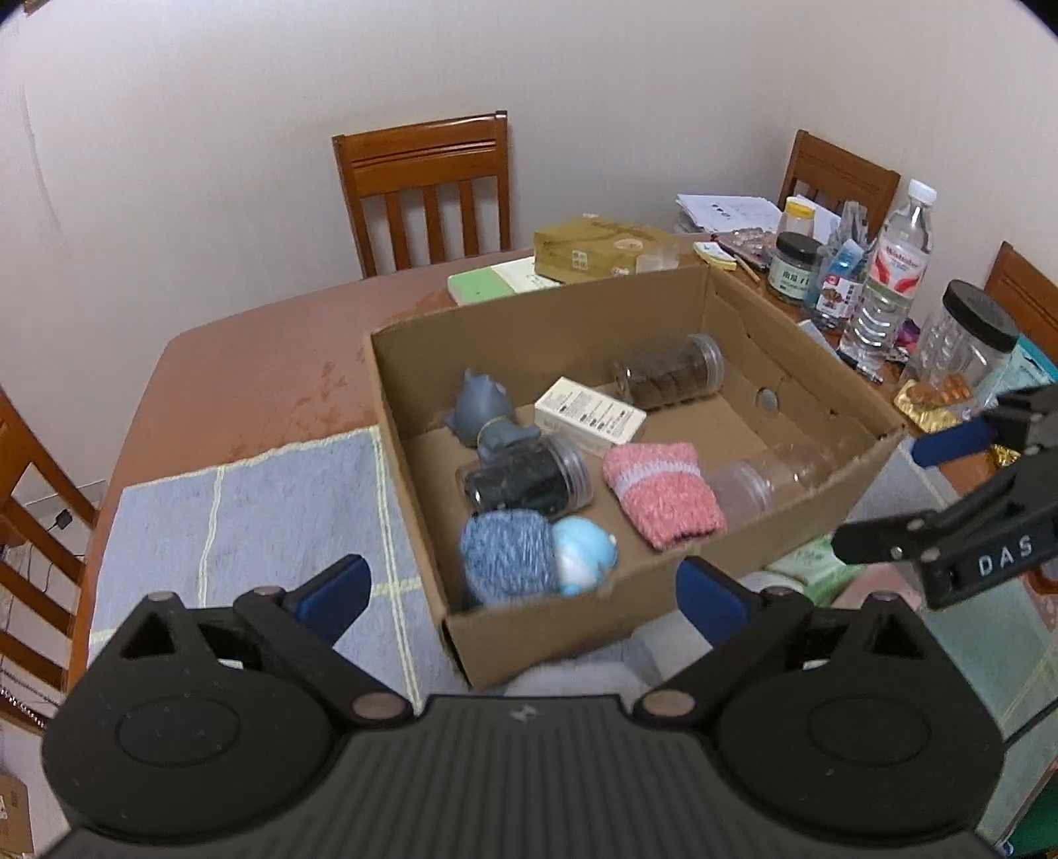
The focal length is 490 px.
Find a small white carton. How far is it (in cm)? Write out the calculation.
Pixel: (590, 416)
Opposite edges: (540, 397), (631, 439)
Size in pixels = sqrt((631 - 540)^2 + (439 - 397)^2) = 100 px
Real size ≈ 7.8 cm
Distance = focal length * real size / size in pixels = 490 * 7.8 / 100 = 38.2 cm
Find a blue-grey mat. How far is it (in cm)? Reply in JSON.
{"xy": [265, 515], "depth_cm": 33.4}
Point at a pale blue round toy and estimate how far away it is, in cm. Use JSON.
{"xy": [586, 554], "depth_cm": 26.3}
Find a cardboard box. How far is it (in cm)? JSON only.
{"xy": [754, 528], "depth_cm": 20.4}
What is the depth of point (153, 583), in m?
0.287
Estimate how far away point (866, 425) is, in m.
0.270
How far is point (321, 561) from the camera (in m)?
0.308
